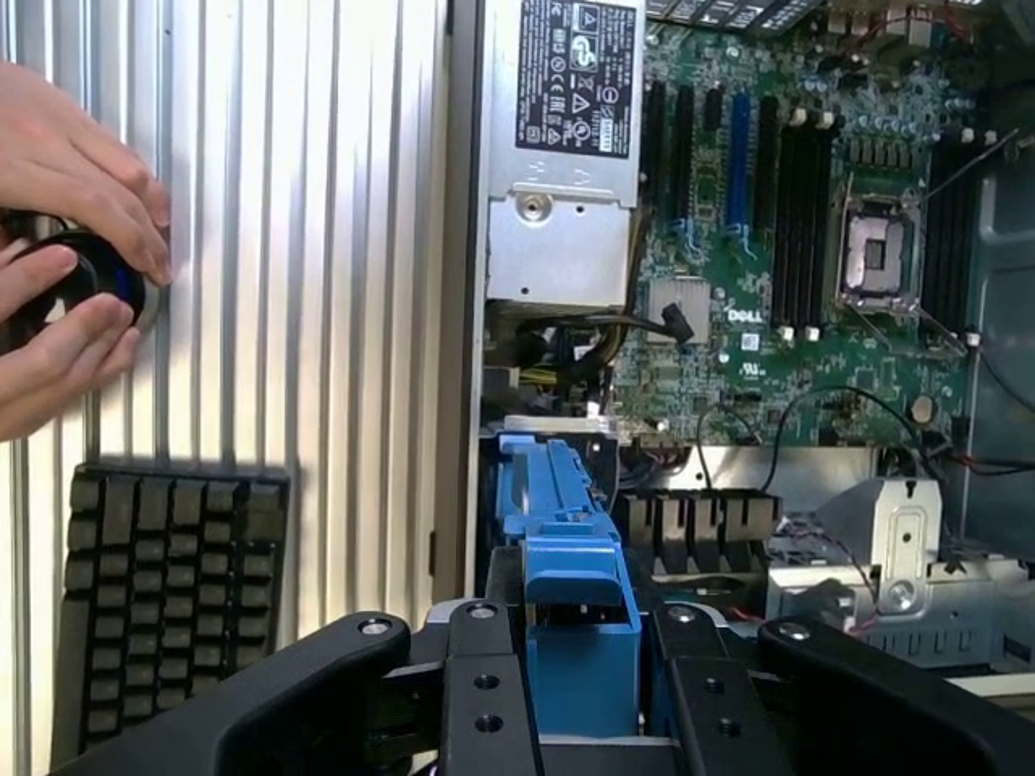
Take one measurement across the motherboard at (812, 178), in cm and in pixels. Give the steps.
Physical size ≈ 26.5 cm
Opposite edges: (791, 401), (827, 34)
Size in the image = √((827 − 791)² + (401 − 34)²) = 369 px
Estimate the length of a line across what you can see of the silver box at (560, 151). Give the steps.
Physical size ≈ 6.7 cm
Opposite edges: (489, 149), (640, 155)
Size in the image = √((640 − 489)² + (155 − 149)²) = 151 px
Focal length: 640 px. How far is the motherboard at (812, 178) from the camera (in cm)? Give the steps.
Depth = focal length × physical size / size in the image = 640 × 26.5 / 369 = 46.0 cm
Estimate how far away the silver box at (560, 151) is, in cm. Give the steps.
Depth = focal length × physical size / size in the image = 640 × 6.7 / 151 = 28.4 cm
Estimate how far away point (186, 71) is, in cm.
40.4
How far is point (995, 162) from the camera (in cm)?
47.8
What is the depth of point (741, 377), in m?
0.461
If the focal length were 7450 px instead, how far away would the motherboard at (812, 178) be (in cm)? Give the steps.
Depth = focal length × physical size / size in the image = 7450 × 26.5 / 369 = 535.0 cm
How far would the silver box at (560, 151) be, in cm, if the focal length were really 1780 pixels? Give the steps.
Depth = focal length × physical size / size in the image = 1780 × 6.7 / 151 = 79.0 cm
